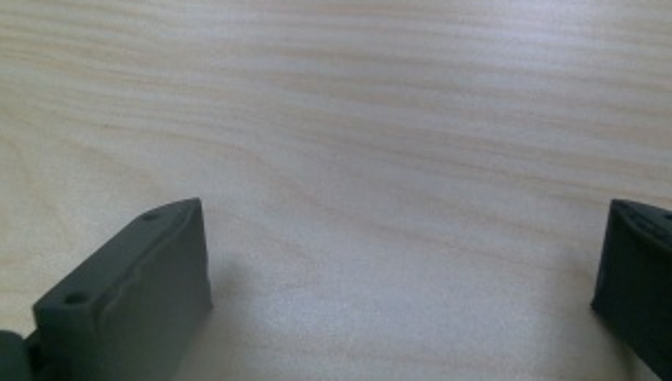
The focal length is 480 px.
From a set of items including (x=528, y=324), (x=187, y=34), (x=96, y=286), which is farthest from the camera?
(x=187, y=34)

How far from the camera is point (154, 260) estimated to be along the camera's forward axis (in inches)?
2.85

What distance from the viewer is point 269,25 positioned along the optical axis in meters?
0.142

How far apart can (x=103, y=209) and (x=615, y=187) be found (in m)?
0.121

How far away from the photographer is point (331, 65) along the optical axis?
0.134 meters

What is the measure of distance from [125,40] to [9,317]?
80 millimetres

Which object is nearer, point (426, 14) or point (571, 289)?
point (571, 289)

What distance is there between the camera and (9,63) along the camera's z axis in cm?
13.9

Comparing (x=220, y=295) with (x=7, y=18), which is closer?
(x=220, y=295)

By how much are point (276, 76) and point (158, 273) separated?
0.075m

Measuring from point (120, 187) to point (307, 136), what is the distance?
46mm

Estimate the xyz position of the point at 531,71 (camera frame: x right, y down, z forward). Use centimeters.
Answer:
(5.4, -3.3, 13.0)

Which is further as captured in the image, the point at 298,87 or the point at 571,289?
the point at 298,87

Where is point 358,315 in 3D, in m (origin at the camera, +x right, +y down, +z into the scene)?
(0.005, 0.026, 0.100)

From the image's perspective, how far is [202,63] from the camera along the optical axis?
136mm

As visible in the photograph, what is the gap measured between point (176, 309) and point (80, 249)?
0.045 metres

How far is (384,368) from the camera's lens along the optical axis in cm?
9.5

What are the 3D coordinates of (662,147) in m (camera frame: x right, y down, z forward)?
(0.082, -0.011, 0.117)

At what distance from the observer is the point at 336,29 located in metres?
0.140

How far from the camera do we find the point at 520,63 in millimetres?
132

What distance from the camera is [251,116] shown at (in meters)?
0.126

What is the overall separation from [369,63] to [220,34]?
0.044 m

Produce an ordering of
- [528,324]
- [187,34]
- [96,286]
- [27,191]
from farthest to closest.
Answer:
[187,34] > [27,191] > [528,324] > [96,286]
